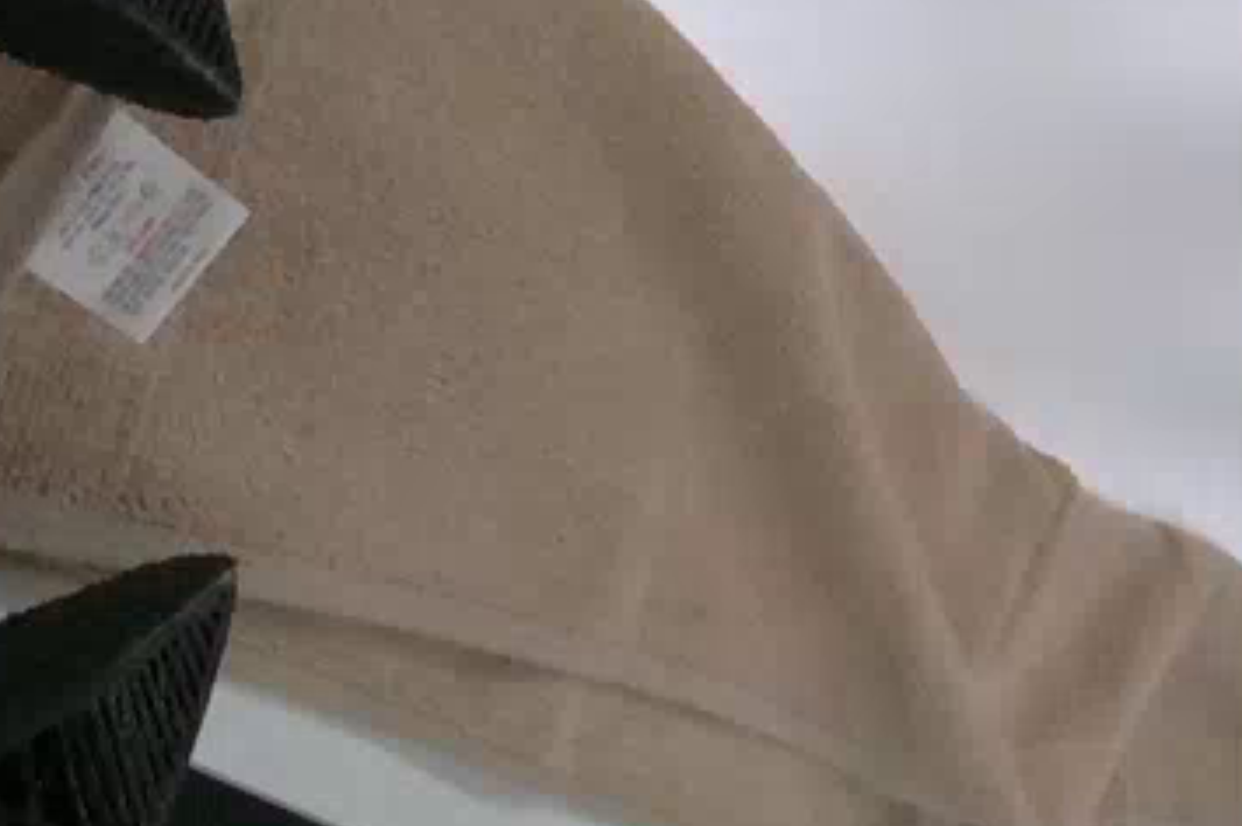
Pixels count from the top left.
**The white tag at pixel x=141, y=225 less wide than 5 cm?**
yep

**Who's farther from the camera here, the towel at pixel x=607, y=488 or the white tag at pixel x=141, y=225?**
the towel

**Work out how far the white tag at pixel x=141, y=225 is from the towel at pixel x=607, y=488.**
13.6 cm

